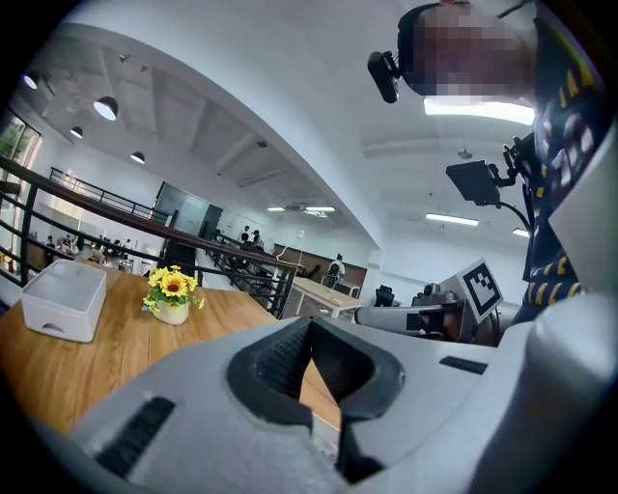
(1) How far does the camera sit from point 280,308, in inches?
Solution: It's 66.8 inches away.
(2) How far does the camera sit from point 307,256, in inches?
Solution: It's 225.6 inches away.
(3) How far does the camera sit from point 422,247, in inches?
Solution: It's 140.5 inches away.
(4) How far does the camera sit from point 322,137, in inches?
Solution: It's 64.6 inches away.
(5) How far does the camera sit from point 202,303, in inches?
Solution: It's 16.2 inches away.
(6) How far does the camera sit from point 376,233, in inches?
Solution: It's 143.6 inches away.
